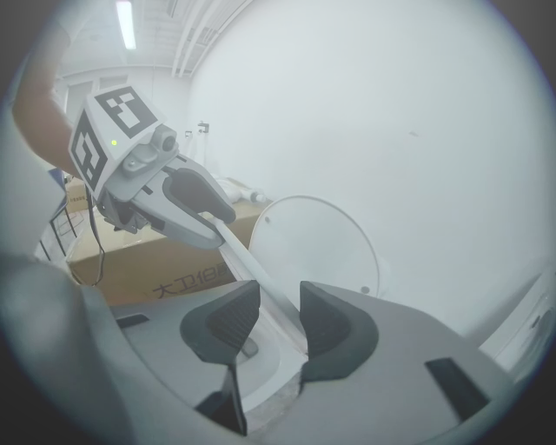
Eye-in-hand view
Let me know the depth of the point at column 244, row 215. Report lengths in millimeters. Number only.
493

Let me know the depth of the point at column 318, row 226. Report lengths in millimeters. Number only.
254

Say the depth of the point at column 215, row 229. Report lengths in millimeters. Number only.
130

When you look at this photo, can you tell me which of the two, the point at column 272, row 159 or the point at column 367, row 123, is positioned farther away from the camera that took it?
point at column 272, row 159

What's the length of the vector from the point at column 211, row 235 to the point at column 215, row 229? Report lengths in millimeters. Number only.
9

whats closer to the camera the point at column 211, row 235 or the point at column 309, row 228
point at column 211, row 235

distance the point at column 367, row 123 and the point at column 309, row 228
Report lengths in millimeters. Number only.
368

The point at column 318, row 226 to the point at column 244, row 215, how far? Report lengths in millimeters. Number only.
319

